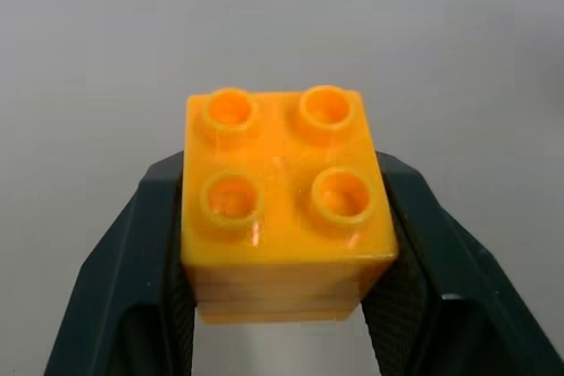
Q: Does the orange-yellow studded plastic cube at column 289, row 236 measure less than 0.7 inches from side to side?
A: No
